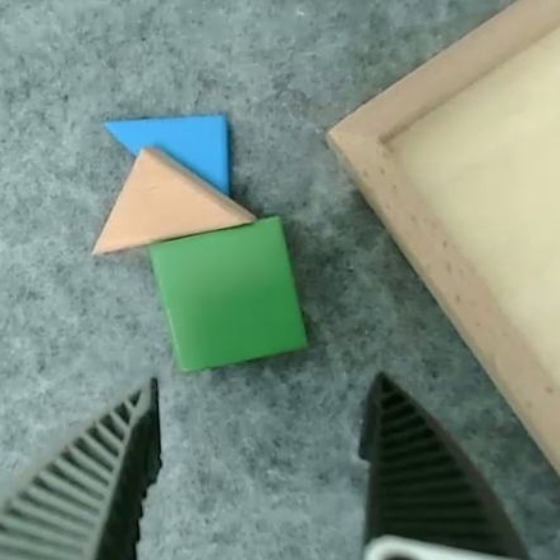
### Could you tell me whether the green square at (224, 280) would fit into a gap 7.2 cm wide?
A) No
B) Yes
B)

